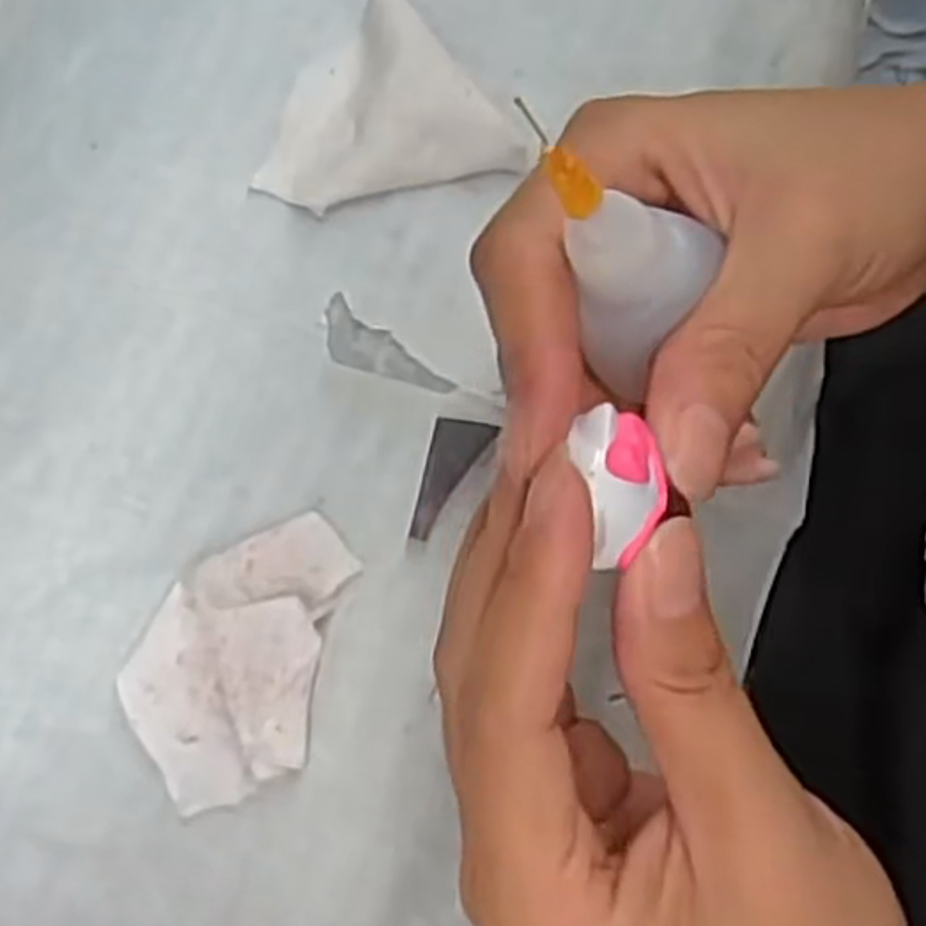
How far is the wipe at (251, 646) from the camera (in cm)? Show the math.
Edges: (117, 698), (359, 569)
Physical span ≈ 6.6 cm
Apparent span = √((359 - 117)² + (698 - 569)²) = 274 px
Focal length ≈ 1170 px
Depth = focal length · physical span / apparent span = 1170 · 6.6 / 274 = 28.2 cm
